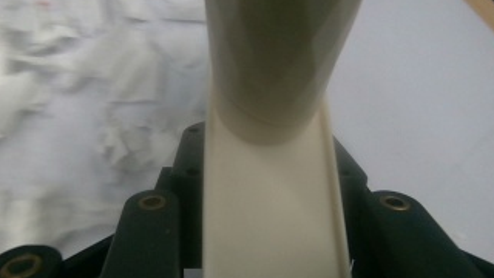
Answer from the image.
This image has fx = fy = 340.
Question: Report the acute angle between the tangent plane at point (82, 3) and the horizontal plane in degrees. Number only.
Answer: 4

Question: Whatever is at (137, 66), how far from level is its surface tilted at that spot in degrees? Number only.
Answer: 1

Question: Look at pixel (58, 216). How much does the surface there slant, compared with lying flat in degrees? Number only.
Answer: 1

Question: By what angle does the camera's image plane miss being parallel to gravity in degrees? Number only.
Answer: 57

